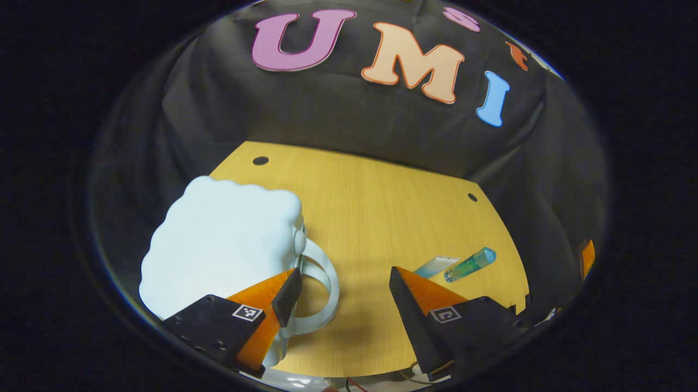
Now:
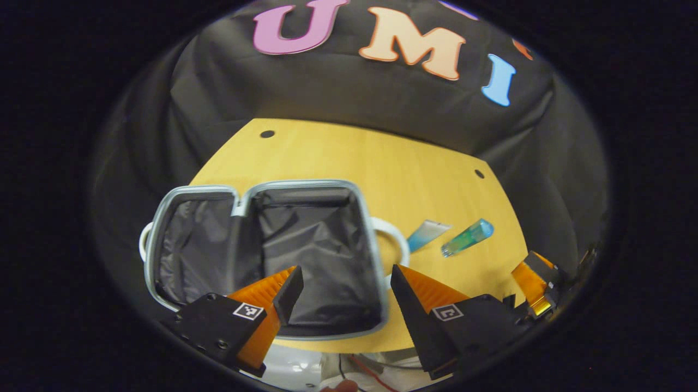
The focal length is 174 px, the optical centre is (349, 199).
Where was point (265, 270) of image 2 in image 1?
hidden
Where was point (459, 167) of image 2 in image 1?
[454, 193]
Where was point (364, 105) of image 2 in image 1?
[361, 132]
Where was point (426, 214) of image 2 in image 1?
[427, 245]
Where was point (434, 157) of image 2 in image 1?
[429, 183]
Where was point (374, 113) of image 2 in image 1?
[371, 140]
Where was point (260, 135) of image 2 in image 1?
[253, 161]
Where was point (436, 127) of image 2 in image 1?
[431, 153]
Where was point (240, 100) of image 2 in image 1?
[233, 121]
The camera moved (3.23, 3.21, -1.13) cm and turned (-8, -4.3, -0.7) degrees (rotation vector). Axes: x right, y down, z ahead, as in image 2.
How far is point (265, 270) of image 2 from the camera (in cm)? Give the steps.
Match in image 1: hidden, so can't triangulate
Estimated depth ≈ 26.2 cm
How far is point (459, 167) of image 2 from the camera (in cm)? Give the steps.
Match in image 1: (454, 193)
Lens distortion: too large to triangulate
Estimated depth ≈ 58.8 cm
